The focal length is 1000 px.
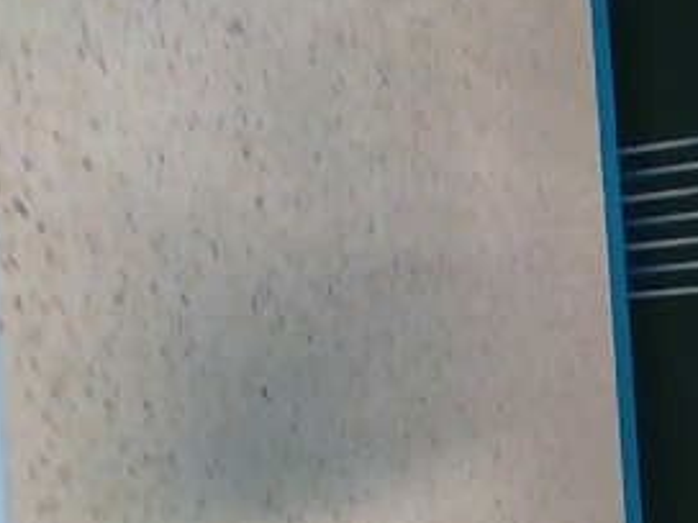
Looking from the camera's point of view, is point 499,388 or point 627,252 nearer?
point 499,388

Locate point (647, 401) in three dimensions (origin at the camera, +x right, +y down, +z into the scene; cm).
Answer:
(22.6, 10.5, 72.9)

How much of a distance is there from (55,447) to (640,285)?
55.3 centimetres

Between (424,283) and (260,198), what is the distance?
12.1 cm

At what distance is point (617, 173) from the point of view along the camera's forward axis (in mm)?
745

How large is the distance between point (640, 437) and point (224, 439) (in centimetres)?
48.1

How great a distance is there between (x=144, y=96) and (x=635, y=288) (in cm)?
50.8

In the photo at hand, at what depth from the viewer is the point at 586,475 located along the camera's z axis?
24.00 inches

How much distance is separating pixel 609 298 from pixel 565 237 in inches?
3.43

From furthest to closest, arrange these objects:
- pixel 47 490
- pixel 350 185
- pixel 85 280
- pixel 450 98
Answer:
pixel 450 98
pixel 350 185
pixel 85 280
pixel 47 490

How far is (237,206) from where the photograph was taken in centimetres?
35.4

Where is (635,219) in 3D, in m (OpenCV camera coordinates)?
(0.218, -0.032, 0.747)

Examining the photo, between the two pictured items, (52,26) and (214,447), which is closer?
(52,26)

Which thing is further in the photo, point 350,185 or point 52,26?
point 350,185

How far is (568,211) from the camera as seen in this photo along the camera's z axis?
0.630 metres

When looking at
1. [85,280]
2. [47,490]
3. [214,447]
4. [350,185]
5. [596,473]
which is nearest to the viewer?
[47,490]

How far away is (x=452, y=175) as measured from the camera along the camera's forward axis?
0.496 m

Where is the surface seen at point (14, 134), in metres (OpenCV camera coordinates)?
(-0.087, -0.033, 0.280)

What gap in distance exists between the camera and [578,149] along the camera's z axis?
65.6 centimetres

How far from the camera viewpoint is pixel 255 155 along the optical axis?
1.199ft

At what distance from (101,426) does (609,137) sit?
1.780 feet

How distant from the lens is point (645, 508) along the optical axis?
28.41 inches

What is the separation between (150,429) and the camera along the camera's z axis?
30.6cm
